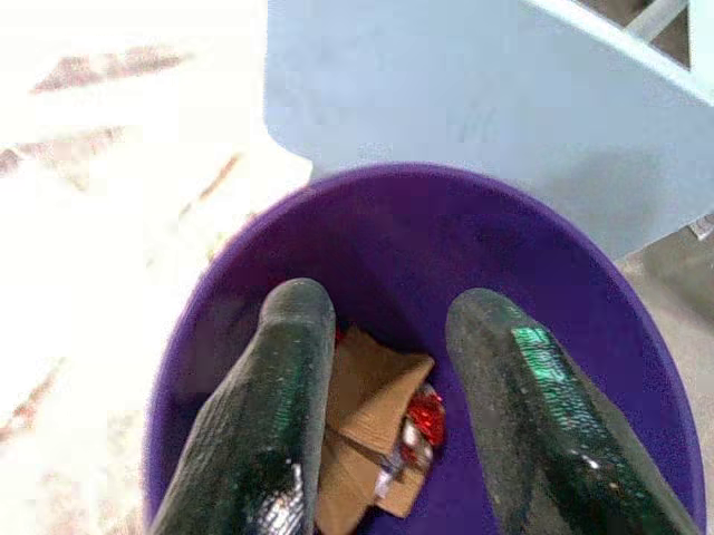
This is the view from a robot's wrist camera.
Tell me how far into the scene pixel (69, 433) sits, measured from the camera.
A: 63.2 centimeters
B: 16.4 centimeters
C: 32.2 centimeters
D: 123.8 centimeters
A
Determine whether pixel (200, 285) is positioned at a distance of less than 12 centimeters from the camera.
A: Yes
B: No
B
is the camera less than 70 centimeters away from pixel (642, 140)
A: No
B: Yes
B
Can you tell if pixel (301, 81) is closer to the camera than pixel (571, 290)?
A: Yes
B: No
B
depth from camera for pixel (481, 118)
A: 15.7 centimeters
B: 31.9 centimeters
B
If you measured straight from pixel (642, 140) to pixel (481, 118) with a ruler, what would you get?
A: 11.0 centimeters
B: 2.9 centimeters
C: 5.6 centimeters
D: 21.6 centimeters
A
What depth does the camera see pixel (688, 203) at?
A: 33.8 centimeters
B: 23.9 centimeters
A
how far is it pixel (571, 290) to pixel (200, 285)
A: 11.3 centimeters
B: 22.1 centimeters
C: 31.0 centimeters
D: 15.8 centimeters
B
